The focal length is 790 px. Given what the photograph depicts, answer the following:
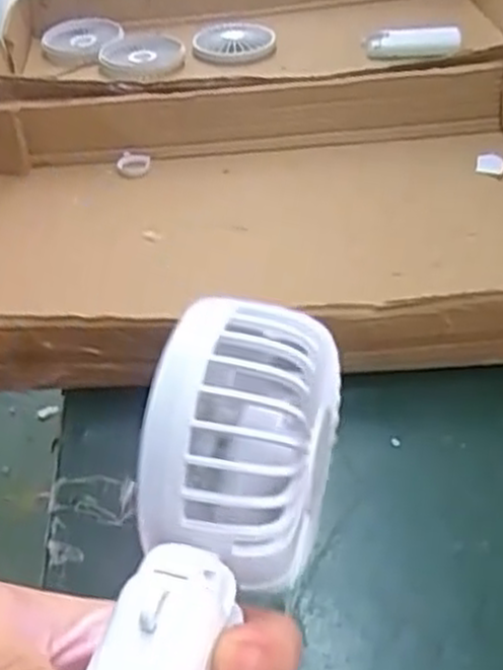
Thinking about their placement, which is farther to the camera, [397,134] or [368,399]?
[397,134]

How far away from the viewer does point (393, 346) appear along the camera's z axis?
45.1 centimetres

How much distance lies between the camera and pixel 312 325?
0.807ft

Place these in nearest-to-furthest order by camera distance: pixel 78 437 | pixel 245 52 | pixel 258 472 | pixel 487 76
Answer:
pixel 258 472, pixel 78 437, pixel 487 76, pixel 245 52

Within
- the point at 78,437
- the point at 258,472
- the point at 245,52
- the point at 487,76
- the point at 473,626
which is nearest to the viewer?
the point at 258,472

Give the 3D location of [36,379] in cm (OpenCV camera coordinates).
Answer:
(-12.6, 2.6, 45.6)

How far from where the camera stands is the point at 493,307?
0.439 metres

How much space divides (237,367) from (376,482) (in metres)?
0.174

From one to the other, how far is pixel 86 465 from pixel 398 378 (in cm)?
18.6

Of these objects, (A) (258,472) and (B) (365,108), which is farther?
(B) (365,108)

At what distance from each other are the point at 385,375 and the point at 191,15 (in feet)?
1.883

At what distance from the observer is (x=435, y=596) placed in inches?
14.13

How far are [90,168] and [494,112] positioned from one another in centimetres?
33.2

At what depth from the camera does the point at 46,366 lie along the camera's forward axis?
0.452 metres

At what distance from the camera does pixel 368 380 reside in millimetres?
466

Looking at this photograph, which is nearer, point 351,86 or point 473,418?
point 473,418

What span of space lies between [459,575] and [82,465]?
0.199 metres

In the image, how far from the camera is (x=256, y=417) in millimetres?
259

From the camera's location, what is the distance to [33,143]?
2.154ft

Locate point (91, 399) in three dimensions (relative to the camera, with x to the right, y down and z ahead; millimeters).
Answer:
(-94, 38, 460)

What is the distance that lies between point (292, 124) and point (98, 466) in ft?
1.199

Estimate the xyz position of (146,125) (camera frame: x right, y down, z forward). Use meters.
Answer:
(-0.087, -0.173, 0.658)

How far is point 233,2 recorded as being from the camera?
35.11 inches
